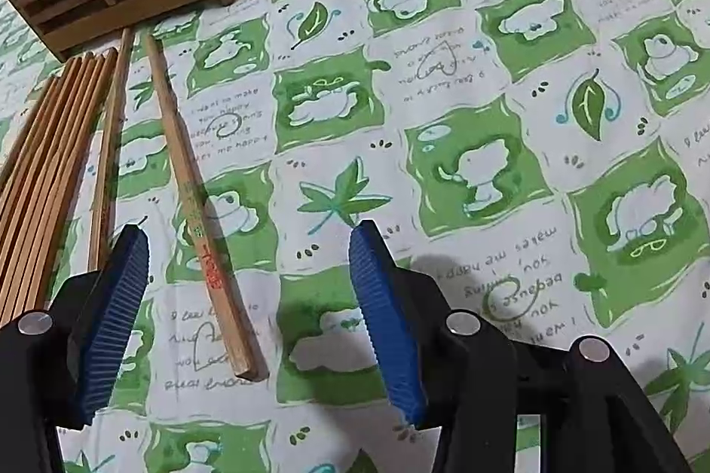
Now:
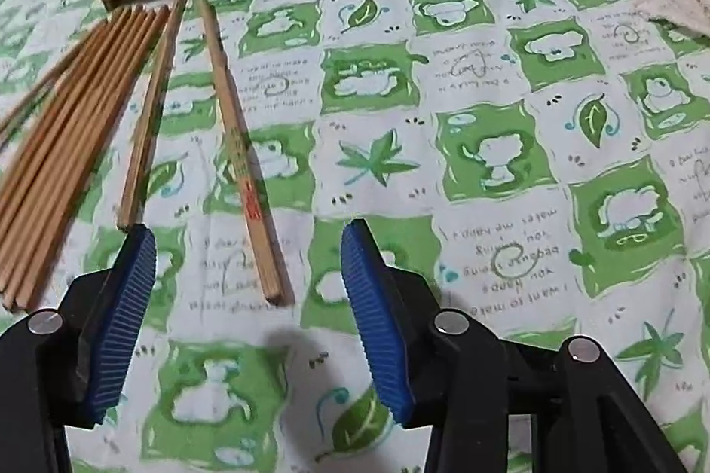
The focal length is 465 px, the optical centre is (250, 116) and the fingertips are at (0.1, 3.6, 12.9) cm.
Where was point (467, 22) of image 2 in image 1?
[430, 10]
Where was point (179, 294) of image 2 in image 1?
[154, 374]
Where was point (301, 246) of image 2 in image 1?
[269, 311]
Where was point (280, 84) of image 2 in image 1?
[231, 122]
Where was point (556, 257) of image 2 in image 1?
[560, 286]
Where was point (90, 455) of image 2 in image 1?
out of view
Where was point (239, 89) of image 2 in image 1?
[190, 134]
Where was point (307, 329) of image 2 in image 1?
[285, 403]
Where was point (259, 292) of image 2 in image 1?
[230, 369]
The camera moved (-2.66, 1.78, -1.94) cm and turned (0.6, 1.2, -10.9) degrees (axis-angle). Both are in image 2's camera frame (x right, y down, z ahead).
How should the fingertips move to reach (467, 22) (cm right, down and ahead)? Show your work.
Same point in image 1: (430, 10)
Lens distortion: too large to triangulate
Depth ≈ 21.0 cm
Right of the camera ≈ 10.8 cm
Down from the camera ≈ -4.6 cm
From the fingertips = (right, down, depth) - fingertips = (10.8, -4.6, 21.0) - (0.1, 3.6, 12.9) = (10.7, -8.2, 8.1) cm
Between the fingers? no
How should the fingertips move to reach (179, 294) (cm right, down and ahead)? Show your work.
Same point in image 1: (154, 374)
Lens distortion: too large to triangulate
Depth ≈ 15.5 cm
Right of the camera ≈ -2.5 cm
Down from the camera ≈ 6.3 cm
From the fingertips = (right, down, depth) - fingertips = (-2.5, 6.3, 15.5) - (0.1, 3.6, 12.9) = (-2.6, 2.7, 2.6) cm
Between the fingers? no
